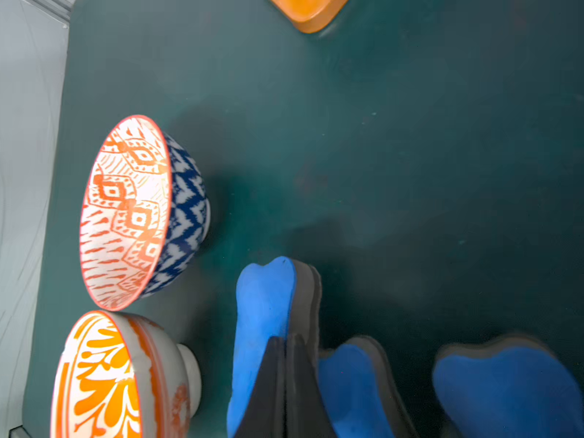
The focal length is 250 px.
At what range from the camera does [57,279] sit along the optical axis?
1.093 ft

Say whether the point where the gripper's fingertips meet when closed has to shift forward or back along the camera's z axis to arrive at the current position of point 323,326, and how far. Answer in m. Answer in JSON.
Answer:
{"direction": "forward", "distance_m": 0.039}

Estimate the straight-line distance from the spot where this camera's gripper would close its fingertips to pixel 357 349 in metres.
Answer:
0.033

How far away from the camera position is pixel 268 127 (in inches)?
6.70

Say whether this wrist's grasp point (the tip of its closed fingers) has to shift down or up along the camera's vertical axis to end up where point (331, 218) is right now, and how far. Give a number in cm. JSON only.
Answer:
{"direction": "up", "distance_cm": 5.0}

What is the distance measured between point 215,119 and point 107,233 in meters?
0.120

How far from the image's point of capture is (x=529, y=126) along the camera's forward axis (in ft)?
0.343

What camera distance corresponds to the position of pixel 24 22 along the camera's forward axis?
1.342ft

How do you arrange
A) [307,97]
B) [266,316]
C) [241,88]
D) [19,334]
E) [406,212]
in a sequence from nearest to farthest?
[266,316], [406,212], [307,97], [241,88], [19,334]

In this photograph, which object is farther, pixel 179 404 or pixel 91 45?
pixel 91 45

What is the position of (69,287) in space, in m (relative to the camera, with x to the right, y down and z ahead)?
(-0.302, 0.087, 0.309)

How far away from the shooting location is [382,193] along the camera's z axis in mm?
128

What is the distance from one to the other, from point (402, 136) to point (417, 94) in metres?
0.020

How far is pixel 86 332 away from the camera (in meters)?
0.155

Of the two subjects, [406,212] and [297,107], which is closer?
[406,212]

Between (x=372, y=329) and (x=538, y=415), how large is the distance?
5.6cm

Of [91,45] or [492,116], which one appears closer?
[492,116]

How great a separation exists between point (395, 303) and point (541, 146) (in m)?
0.081

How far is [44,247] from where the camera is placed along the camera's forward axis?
1.252 ft

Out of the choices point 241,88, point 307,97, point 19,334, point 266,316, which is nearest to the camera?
point 266,316

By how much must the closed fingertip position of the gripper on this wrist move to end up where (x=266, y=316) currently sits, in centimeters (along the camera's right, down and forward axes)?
(-0.8, -1.4, 0.1)

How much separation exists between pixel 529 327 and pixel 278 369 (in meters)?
0.094

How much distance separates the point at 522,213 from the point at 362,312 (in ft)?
0.244

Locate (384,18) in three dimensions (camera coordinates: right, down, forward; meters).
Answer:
(0.051, -0.104, 0.139)

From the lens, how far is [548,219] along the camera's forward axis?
99 millimetres

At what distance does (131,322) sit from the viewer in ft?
0.453

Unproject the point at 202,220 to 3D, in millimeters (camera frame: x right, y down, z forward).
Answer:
(-57, 1, 150)
